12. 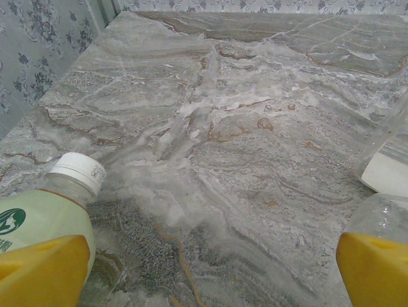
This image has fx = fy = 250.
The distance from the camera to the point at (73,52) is 374 millimetres.
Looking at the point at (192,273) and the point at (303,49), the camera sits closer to the point at (192,273).
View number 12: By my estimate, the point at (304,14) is 343 millimetres from the camera.
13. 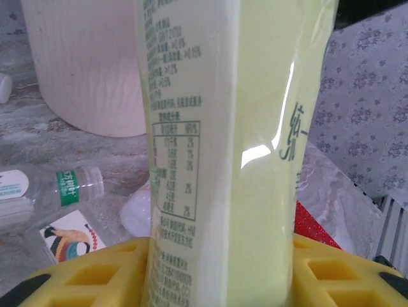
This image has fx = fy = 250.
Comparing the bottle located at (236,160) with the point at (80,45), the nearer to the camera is the bottle located at (236,160).
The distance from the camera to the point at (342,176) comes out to 598 millimetres.
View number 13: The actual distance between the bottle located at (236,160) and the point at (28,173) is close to 280 millimetres.
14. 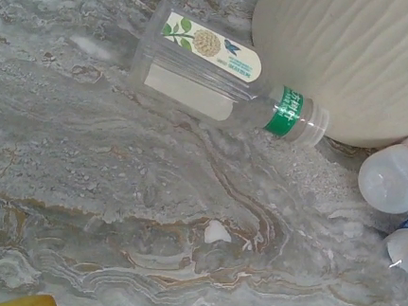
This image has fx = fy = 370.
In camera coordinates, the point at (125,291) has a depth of 243 millimetres.
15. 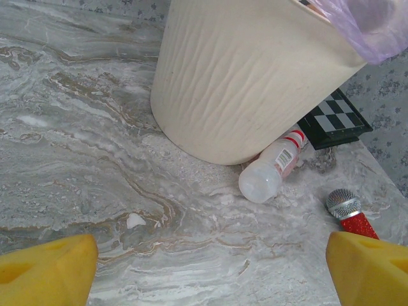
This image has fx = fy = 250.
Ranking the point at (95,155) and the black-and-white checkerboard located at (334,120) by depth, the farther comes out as the black-and-white checkerboard located at (334,120).
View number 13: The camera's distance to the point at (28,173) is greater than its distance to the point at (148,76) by 192 millimetres.
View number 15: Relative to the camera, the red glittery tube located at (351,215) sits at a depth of 394 millimetres.
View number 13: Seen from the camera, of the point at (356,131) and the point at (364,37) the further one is the point at (356,131).
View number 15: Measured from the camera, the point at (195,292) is 276 millimetres away.
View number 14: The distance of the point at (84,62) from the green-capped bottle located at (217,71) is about 110 millimetres.
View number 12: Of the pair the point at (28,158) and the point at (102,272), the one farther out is the point at (28,158).
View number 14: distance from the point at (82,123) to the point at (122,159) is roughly 39 millimetres
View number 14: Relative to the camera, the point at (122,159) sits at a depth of 280 millimetres.
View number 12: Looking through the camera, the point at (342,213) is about 162 millimetres away.
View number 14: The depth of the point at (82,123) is 282 millimetres.
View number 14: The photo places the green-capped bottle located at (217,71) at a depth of 271 millimetres.
